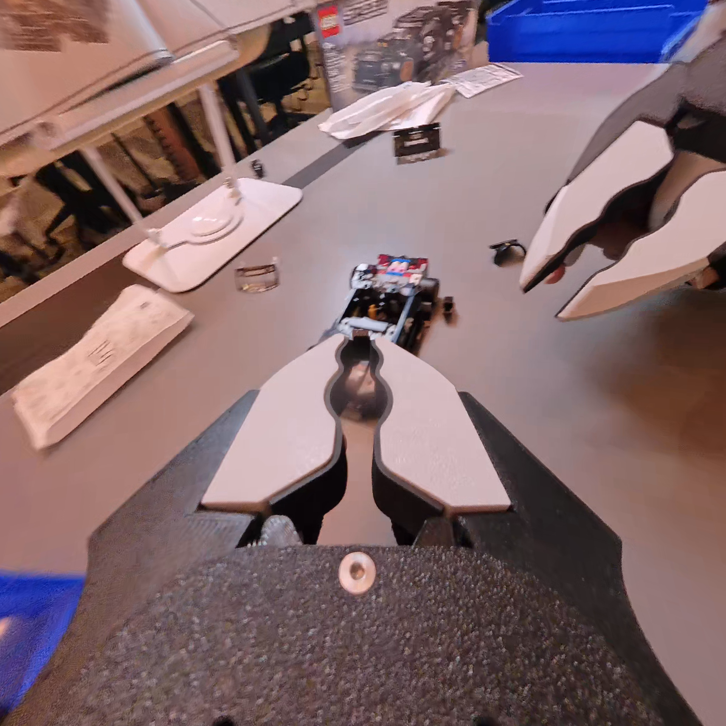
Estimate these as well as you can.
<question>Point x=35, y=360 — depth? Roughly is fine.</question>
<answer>approximately 34 centimeters</answer>
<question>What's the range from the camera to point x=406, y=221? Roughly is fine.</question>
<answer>approximately 35 centimeters</answer>
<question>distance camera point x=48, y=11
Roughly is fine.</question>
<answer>approximately 22 centimeters</answer>
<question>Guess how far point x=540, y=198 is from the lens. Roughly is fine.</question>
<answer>approximately 33 centimeters</answer>
